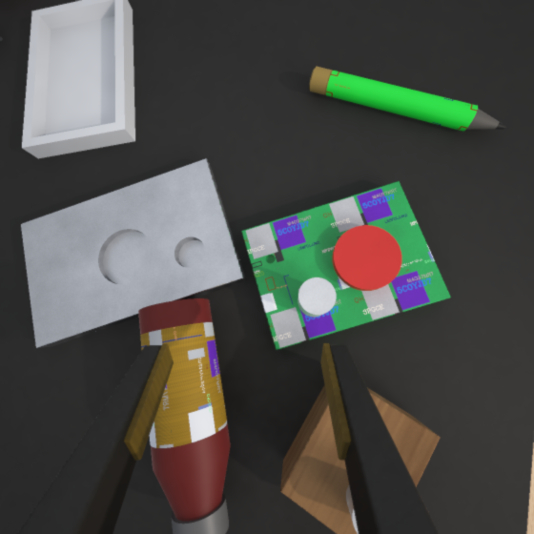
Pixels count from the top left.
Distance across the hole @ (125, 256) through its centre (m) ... 0.04
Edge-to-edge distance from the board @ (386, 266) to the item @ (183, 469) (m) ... 0.03
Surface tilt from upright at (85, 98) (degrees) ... 90
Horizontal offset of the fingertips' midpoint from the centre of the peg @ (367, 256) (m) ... 0.09
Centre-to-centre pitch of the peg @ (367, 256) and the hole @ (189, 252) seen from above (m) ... 0.12
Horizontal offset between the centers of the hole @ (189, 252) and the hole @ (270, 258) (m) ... 0.06
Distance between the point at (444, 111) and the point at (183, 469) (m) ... 0.28
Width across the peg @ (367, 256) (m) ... 0.04
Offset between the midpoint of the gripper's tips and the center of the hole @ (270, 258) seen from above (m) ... 0.06
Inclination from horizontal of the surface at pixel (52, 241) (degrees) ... 0
